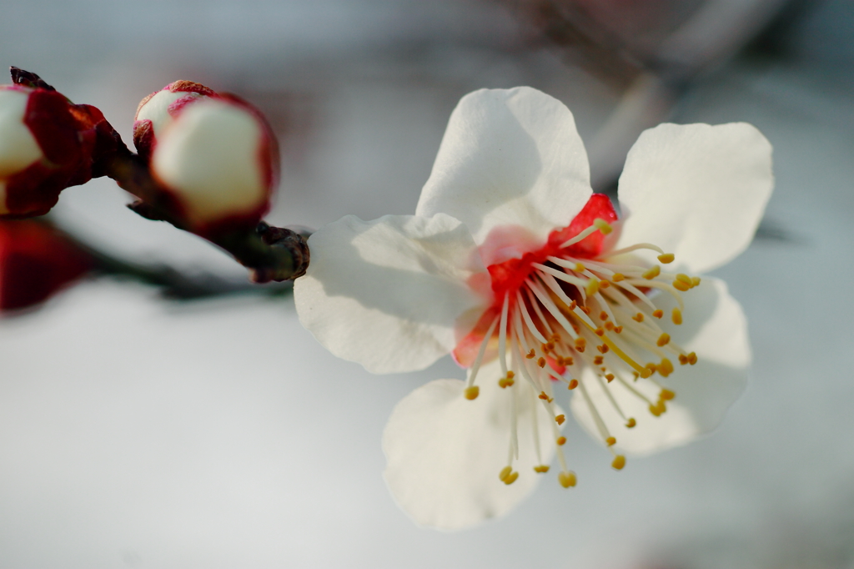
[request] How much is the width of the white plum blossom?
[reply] 2.4 cm
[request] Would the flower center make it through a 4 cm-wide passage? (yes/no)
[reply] yes
